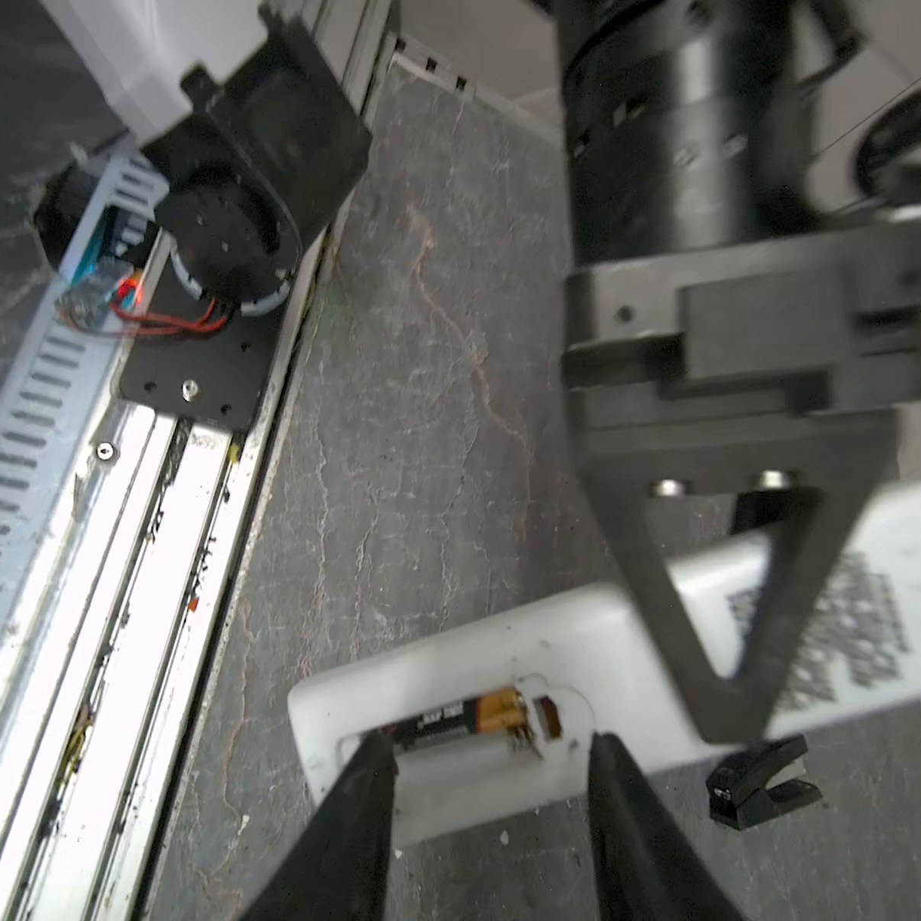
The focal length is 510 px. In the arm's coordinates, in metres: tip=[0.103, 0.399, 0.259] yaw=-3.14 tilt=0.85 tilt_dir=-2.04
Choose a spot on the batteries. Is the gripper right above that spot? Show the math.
Batteries: pixel (467, 722)
Spot straight below the gripper: (399, 710)
Offset right in the picture ≈ 0.015 m
Offset up in the picture ≈ -0.003 m
Picture right, in the arm's axes = (cos(yaw), sin(yaw)) = (cos(-3.14), sin(-3.14)) = (-1.000, -0.002)
Picture up, in the arm's axes = (-sin(yaw), cos(yaw)) = (0.002, -1.000)
Move = offset right · picture right + offset up · picture up = 0.015 · (-1.000, -0.002) + (-0.003) · (0.002, -1.000) = (-0.015, 0.003) m
Target = tip + move = (0.103, 0.399) + (-0.015, 0.003) = (0.088, 0.402) m
Distance to move = √((-0.015)² + 0.003²) = 0.015 m
Lined up (within 0.02 m)? 0.015 < 0.02, so yes
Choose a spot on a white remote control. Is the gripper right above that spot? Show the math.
White remote control: pixel (586, 662)
Spot straight below the gripper: (399, 710)
Offset right in the picture ≈ 0.040 m
Offset up in the picture ≈ 0.012 m
Picture right, in the arm's axes = (cos(yaw), sin(yaw)) = (cos(-3.14), sin(-3.14)) = (-1.000, -0.002)
Picture up, in the arm's axes = (-sin(yaw), cos(yaw)) = (0.002, -1.000)
Move = offset right · picture right + offset up · picture up = 0.040 · (-1.000, -0.002) + 0.012 · (0.002, -1.000) = (-0.040, -0.012) m
Target = tip + move = (0.103, 0.399) + (-0.040, -0.012) = (0.063, 0.387) m
Distance to move = √((-0.040)² + (-0.012)²) = 0.042 m
Lined up (within 0.02 m)? 0.042 ≥ 0.02, so no
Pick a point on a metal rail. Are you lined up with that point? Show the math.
Metal rail: pixel (53, 559)
Spot straight below the gripper: (399, 710)
Offset right in the picture ≈ -0.123 m
Offset up in the picture ≈ 0.049 m
Picture right, in the arm's axes = (cos(yaw), sin(yaw)) = (cos(-3.14), sin(-3.14)) = (-1.000, -0.002)
Picture up, in the arm's axes = (-sin(yaw), cos(yaw)) = (0.002, -1.000)
Move = offset right · picture right + offset up · picture up = -0.123 · (-1.000, -0.002) + 0.049 · (0.002, -1.000) = (0.123, -0.049) m
Target = tip + move = (0.103, 0.399) + (0.123, -0.049) = (0.226, 0.350) m
Distance to move = √(0.123² + (-0.049)²) = 0.132 m
Lined up (within 0.02 m)? 0.132 ≥ 0.02, so no
